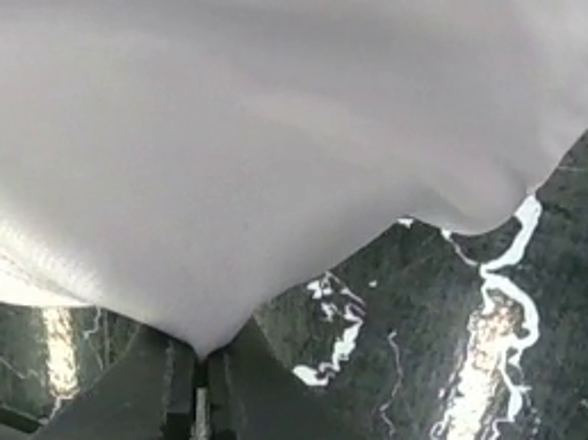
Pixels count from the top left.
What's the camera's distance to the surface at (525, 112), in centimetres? roughly 22.3 centimetres
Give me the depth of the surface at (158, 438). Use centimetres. roughly 8.3 centimetres
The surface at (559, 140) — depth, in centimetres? roughly 22.6 centimetres
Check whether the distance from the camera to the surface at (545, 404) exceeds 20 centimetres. yes
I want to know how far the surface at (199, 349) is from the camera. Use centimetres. roughly 11.2 centimetres
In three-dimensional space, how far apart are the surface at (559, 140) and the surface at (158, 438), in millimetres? roughly 168 millimetres
